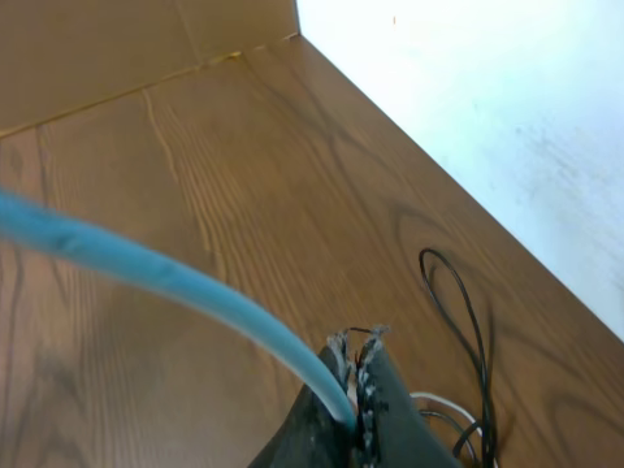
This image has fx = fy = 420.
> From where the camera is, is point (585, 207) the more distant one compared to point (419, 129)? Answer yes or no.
no
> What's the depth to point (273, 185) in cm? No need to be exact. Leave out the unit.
64
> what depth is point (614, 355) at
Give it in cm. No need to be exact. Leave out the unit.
42
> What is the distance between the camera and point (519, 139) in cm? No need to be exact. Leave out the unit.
44
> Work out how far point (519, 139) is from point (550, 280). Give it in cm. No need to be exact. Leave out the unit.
17
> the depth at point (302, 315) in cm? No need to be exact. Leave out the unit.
50
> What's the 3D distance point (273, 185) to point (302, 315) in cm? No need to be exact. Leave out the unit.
22
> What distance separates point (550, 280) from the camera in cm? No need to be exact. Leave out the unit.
48
